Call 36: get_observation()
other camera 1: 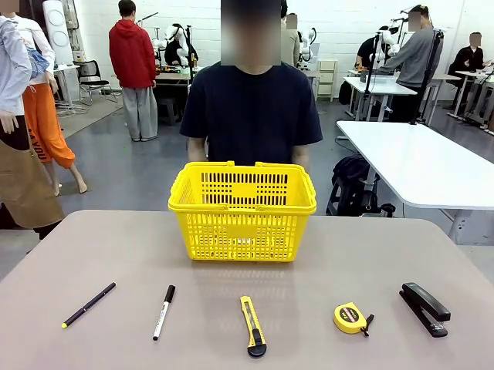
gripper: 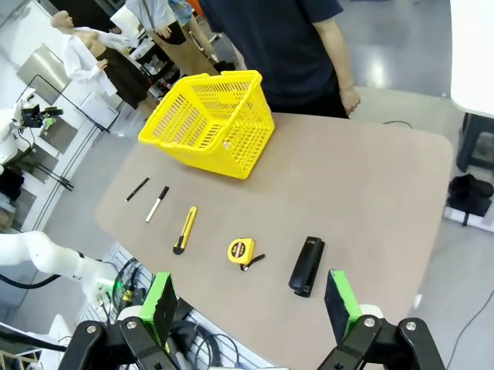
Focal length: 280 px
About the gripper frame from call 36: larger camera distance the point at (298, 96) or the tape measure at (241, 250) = The point at (298, 96).
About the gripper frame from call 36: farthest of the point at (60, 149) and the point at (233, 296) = The point at (60, 149).
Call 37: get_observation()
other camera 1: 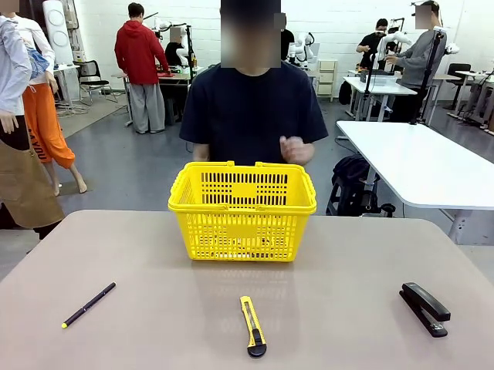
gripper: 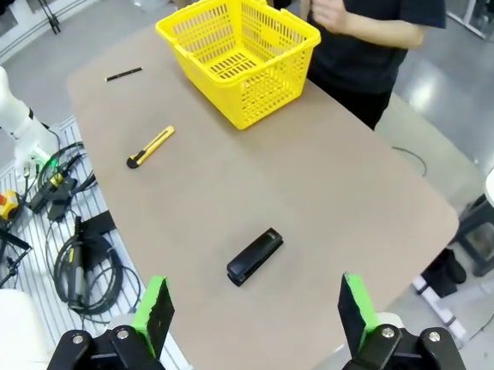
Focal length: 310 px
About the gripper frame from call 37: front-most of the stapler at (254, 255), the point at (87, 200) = The stapler at (254, 255).
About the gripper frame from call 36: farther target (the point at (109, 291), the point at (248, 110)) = The point at (109, 291).
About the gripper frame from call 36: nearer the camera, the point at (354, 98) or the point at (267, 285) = The point at (267, 285).
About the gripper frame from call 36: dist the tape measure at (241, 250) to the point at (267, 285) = 101 millimetres.
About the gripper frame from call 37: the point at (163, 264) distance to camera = 586 millimetres.
